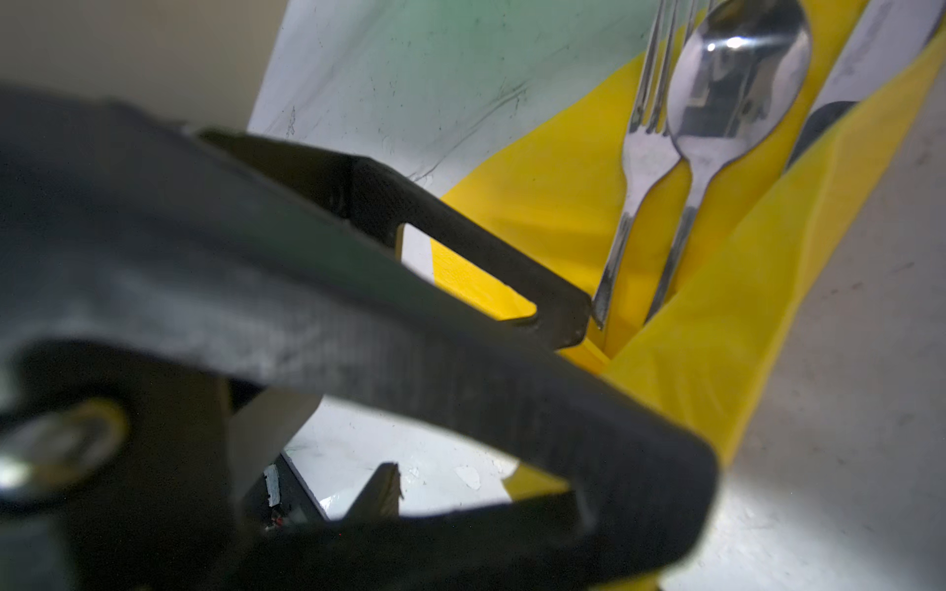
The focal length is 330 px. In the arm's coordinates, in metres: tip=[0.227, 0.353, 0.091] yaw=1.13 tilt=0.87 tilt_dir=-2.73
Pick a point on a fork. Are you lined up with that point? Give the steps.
Fork: pixel (648, 154)
Where the gripper would land if lowered vertically: (568, 415)
Gap right in the image ≈ 0.035 m
Gap up in the image ≈ 0.098 m
Image right, in the arm's axes = (cos(yaw), sin(yaw)) = (cos(1.13), sin(1.13)) = (0.427, 0.904)
Image up, in the arm's axes = (-sin(yaw), cos(yaw)) = (-0.904, 0.427)
Move = gap right · image right + gap up · image up = 0.035 · (0.427, 0.904) + 0.098 · (-0.904, 0.427) = (-0.074, 0.073) m
Target = tip + move = (0.227, 0.353) + (-0.074, 0.073) = (0.153, 0.426) m
Distance to move = √((-0.074)² + 0.073²) = 0.104 m
Lined up (within 0.02 m)? 0.104 ≥ 0.02, so no
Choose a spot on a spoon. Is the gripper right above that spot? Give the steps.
Spoon: pixel (740, 70)
Where the gripper would land if lowered vertically: (568, 415)
Gap right in the image ≈ 0.064 m
Gap up in the image ≈ 0.111 m
Image right, in the arm's axes = (cos(yaw), sin(yaw)) = (cos(1.13), sin(1.13)) = (0.427, 0.904)
Image up, in the arm's axes = (-sin(yaw), cos(yaw)) = (-0.904, 0.427)
Move = gap right · image right + gap up · image up = 0.064 · (0.427, 0.904) + 0.111 · (-0.904, 0.427) = (-0.073, 0.105) m
Target = tip + move = (0.227, 0.353) + (-0.073, 0.105) = (0.154, 0.458) m
Distance to move = √((-0.073)² + 0.105²) = 0.128 m
Lined up (within 0.02 m)? 0.128 ≥ 0.02, so no
